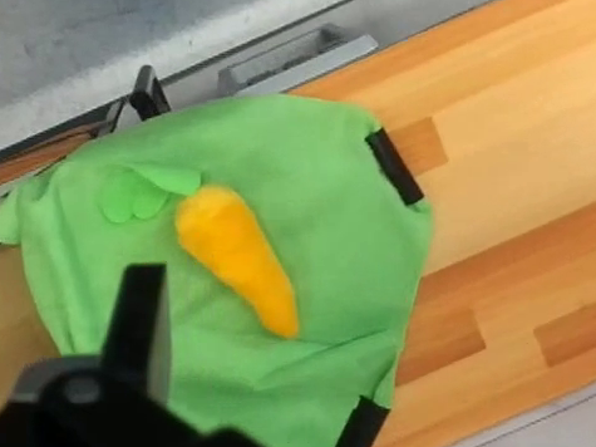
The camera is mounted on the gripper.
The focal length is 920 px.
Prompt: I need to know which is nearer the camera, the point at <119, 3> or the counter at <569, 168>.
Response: counter at <569, 168>

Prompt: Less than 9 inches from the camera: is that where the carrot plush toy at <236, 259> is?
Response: Nope

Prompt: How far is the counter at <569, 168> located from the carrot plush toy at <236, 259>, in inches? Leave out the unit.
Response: 8.2

